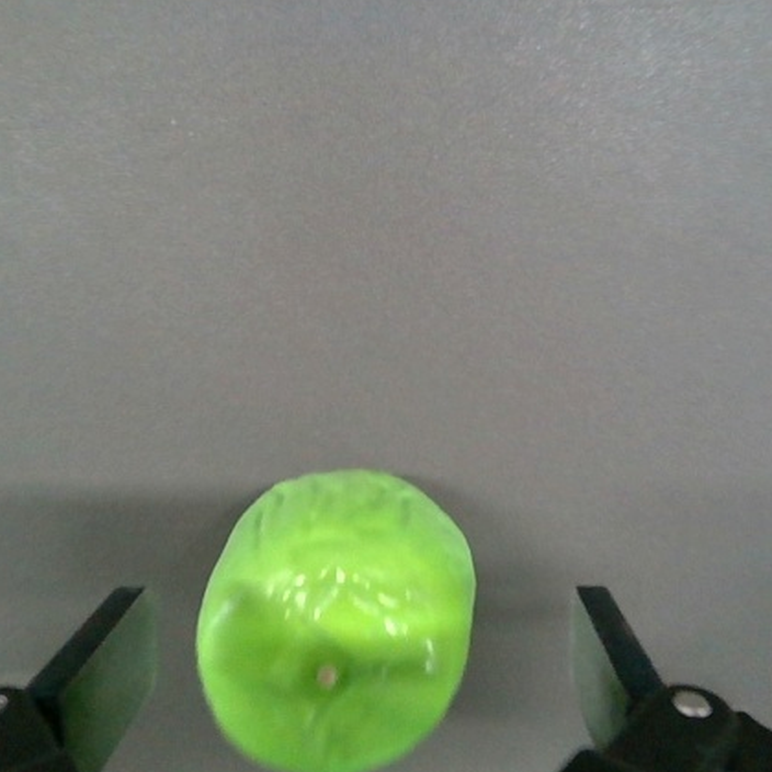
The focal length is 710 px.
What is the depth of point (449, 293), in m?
0.223
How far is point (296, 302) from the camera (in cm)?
22.4
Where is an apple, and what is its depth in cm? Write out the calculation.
Location: (335, 620)
Edge pixels: (210, 582), (463, 666)
Apparent span = sqrt((463 - 210)^2 + (666 - 582)^2) = 267 px
Actual span: about 6.2 cm
Depth = focal length * actual span / apparent span = 710 * 6.2 / 267 = 16.5 cm
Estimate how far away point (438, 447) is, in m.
0.227
